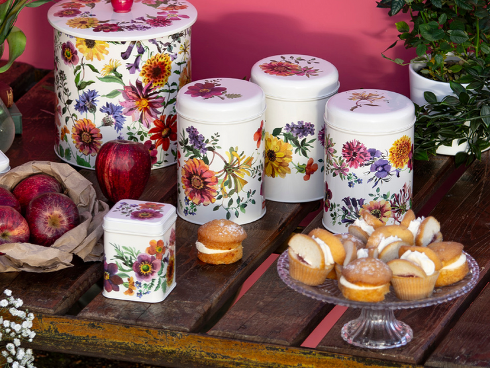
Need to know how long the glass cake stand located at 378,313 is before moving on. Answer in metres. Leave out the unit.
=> 0.22
